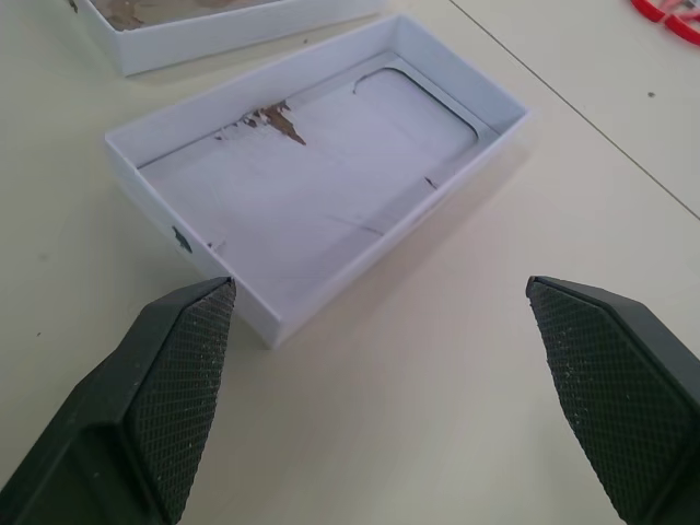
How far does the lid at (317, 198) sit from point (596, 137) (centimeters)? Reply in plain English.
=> Measured point to point, point (596, 137) and the lid at (317, 198) are 21.1 cm apart.
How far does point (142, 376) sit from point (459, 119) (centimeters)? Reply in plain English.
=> Measured point to point, point (459, 119) and point (142, 376) are 24.1 cm apart.
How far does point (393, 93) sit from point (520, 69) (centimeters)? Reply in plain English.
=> Measured point to point, point (520, 69) and point (393, 93) are 11.9 cm apart.
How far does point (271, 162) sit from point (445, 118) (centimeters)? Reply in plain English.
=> Measured point to point, point (445, 118) and point (271, 162) are 11.4 cm apart.
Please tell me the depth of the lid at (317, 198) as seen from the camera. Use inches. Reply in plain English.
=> The lid at (317, 198) has a depth from the camera of 7.9 in.
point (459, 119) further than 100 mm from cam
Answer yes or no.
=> Yes.
